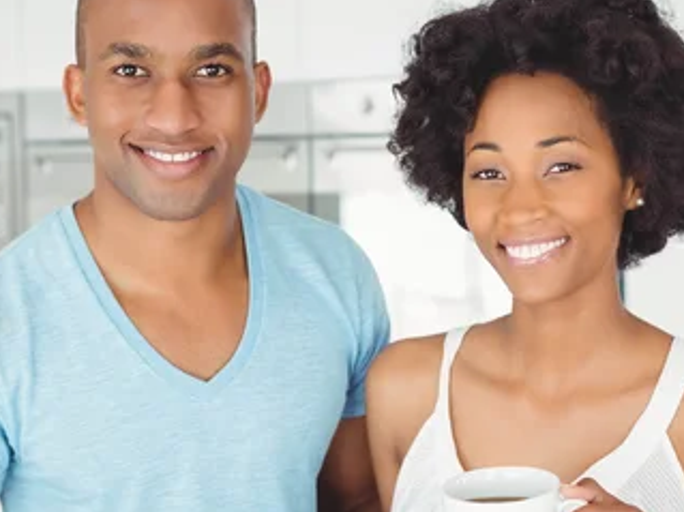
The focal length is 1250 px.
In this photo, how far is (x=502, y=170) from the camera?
3.82ft

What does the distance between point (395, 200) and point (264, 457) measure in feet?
4.52

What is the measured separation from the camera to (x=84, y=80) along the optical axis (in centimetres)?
127

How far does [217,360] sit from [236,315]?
6 cm

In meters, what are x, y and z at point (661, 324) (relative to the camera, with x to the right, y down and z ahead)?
(0.62, 0.13, 2.40)

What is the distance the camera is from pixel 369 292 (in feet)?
4.53

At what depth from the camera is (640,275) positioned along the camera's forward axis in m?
2.41

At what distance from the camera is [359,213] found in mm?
2576

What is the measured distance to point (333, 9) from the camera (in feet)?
8.39

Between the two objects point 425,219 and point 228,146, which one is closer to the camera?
point 228,146

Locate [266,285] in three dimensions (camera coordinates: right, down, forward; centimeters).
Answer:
(-8, 3, 130)

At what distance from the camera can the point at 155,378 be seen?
1195 mm

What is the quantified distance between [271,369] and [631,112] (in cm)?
43

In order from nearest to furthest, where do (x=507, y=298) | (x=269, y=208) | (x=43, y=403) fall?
(x=43, y=403)
(x=269, y=208)
(x=507, y=298)

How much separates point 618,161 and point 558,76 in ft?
0.33

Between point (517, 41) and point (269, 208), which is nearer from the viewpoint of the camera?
point (517, 41)

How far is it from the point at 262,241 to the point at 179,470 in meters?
0.29

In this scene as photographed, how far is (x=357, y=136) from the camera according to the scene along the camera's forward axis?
257 cm

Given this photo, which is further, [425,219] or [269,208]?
[425,219]

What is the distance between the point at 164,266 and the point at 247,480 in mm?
235

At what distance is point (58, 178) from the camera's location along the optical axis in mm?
2768

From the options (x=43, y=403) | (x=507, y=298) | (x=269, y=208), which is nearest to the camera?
(x=43, y=403)

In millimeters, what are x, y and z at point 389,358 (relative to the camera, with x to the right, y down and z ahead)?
(49, 106, 1283)
